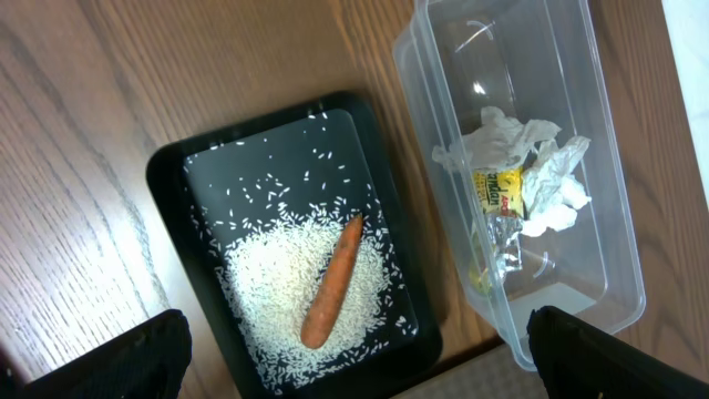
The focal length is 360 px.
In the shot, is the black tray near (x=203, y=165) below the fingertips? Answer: no
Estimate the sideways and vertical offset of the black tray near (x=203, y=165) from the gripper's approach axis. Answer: left by 13.6 centimeters / down by 4.0 centimeters
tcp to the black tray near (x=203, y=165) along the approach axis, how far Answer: 22.7 centimeters
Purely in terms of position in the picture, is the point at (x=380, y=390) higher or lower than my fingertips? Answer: lower
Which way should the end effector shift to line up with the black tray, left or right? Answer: left
